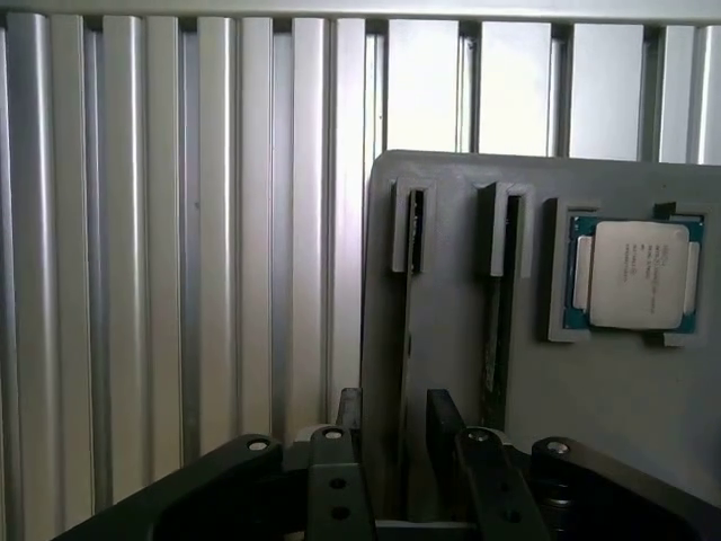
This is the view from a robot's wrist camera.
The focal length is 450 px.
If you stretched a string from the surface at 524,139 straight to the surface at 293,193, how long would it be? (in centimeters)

They're about 10.1 cm apart.

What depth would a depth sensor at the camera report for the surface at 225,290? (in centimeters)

Around 19.0 cm.

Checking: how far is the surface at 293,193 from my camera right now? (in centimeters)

About 18.9 cm.

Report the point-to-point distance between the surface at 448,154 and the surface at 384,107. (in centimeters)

3.4 cm

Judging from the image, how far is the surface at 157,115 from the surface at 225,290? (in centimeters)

8.0 cm or so.

